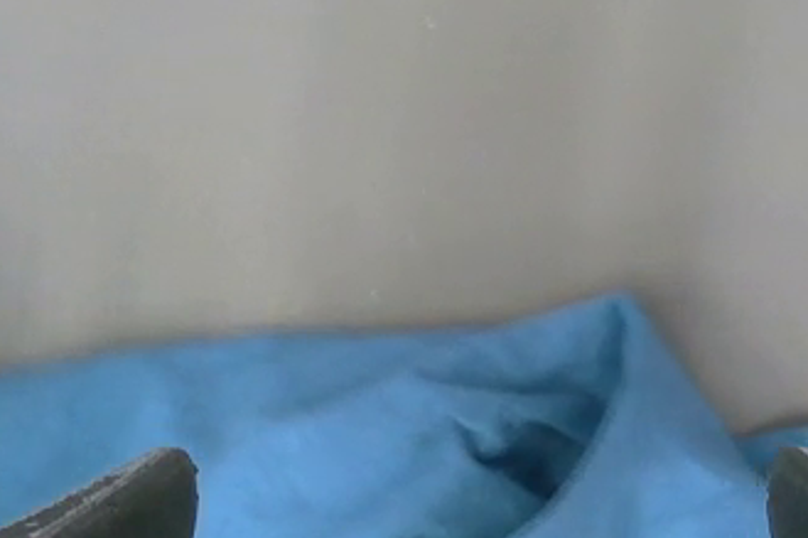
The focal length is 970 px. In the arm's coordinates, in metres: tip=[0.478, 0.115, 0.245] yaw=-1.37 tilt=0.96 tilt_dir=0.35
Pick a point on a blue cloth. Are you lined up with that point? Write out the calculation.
Blue cloth: pixel (507, 519)
Where the gripper would land if it went straight down: (595, 434)
Error right in the picture ≈ -0.034 m
Error up in the picture ≈ -0.031 m
Picture right, in the arm's axes = (cos(yaw), sin(yaw)) = (cos(-1.37), sin(-1.37)) = (0.199, -0.980)
Picture up, in the arm's axes = (-sin(yaw), cos(yaw)) = (0.980, 0.199)
Move = error right * picture right + error up * picture up = -0.034 * (0.199, -0.980) + (-0.031) * (0.980, 0.199) = (-0.037, 0.027) m
New position = tip + move = (0.478, 0.115) + (-0.037, 0.027) = (0.441, 0.142) m
Length of the move = sqrt((-0.037)^2 + 0.027^2) = 0.046 m
Lined up (within 0.02 m)? 0.046 >= 0.02, so no
